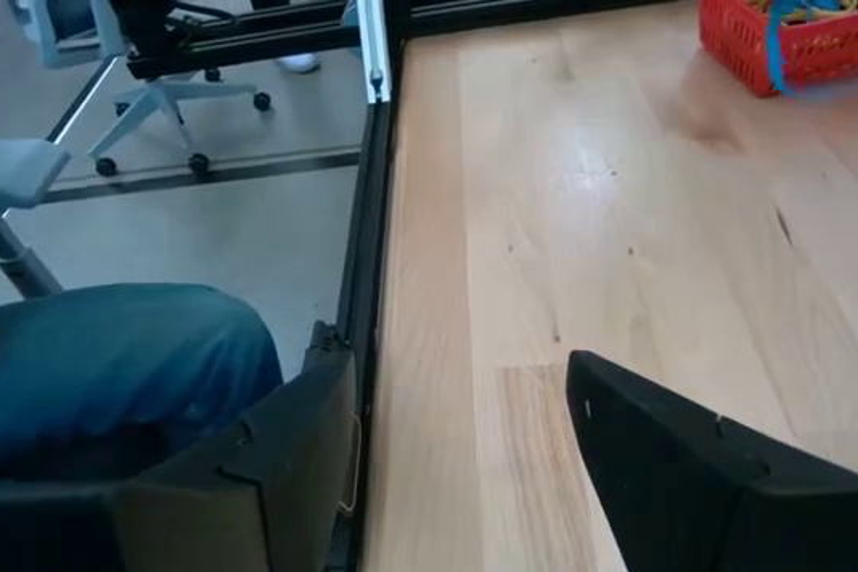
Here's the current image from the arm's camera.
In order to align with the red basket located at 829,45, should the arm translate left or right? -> right
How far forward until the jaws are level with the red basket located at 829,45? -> 27.6 cm
